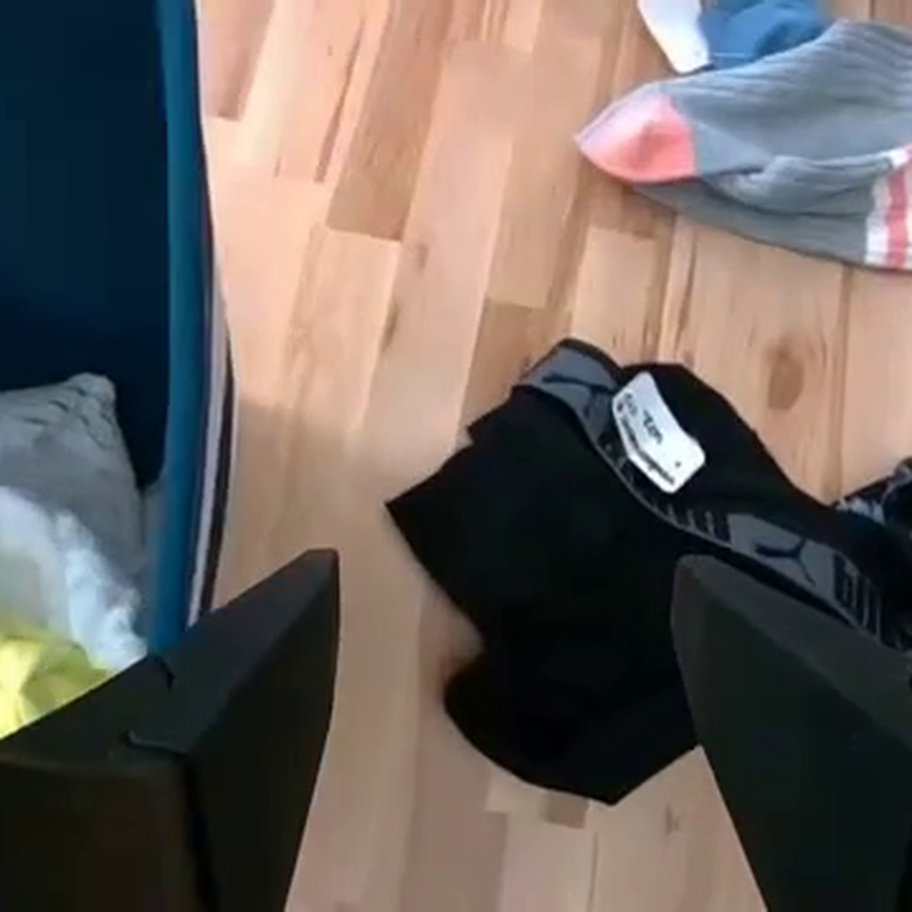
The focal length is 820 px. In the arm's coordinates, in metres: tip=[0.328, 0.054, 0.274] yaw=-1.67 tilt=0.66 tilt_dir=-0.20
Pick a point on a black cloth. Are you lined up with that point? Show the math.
Black cloth: pixel (545, 533)
Where the gripper would land, going straight down: (420, 689)
Gap right in the image ≈ 0.052 m
Gap up in the image ≈ 0.064 m
Image right, in the arm's axes = (cos(yaw), sin(yaw)) = (cos(-1.67), sin(-1.67)) = (-0.099, -0.995)
Image up, in the arm's axes = (-sin(yaw), cos(yaw)) = (0.995, -0.099)
Move = gap right * image right + gap up * image up = 0.052 * (-0.099, -0.995) + 0.064 * (0.995, -0.099) = (0.059, -0.058) m
New position = tip + move = (0.328, 0.054) + (0.059, -0.058) = (0.387, -0.004) m
Length of the move = sqrt(0.059^2 + (-0.058)^2) = 0.083 m
Lined up (within 0.02 m)? 0.083 >= 0.02, so no
